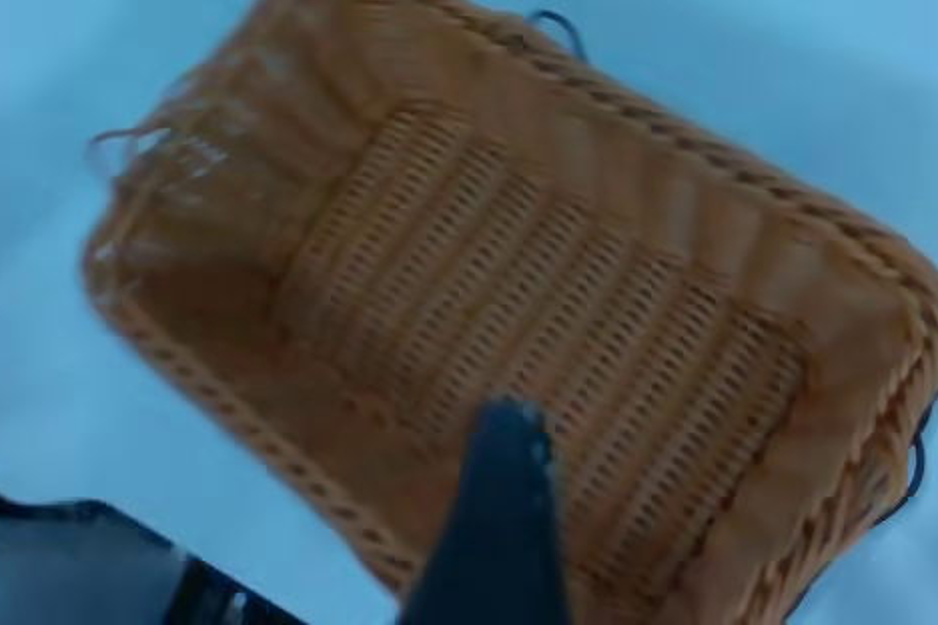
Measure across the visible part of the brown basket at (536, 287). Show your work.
Real size: about 32.0 cm
Opposite edges: (142, 126), (861, 536)
Size in the image = sqrt((861 - 142)^2 + (536 - 126)^2) = 828 px
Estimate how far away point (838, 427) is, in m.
0.419
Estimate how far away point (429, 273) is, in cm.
57.9
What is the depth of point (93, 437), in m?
0.670
